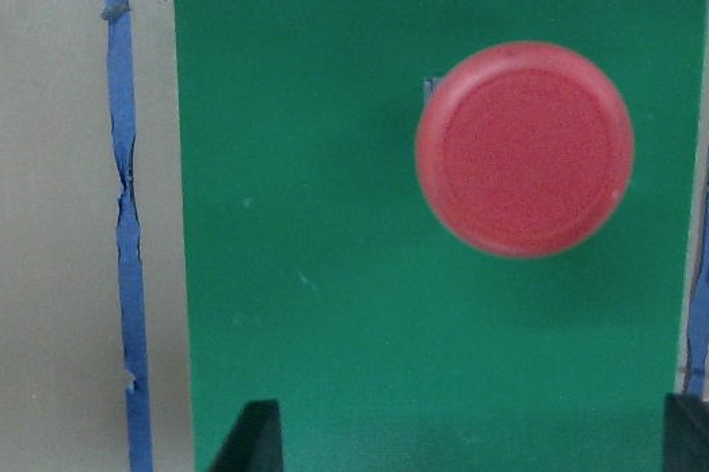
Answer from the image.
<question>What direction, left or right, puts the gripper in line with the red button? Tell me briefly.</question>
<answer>The red button? right.</answer>
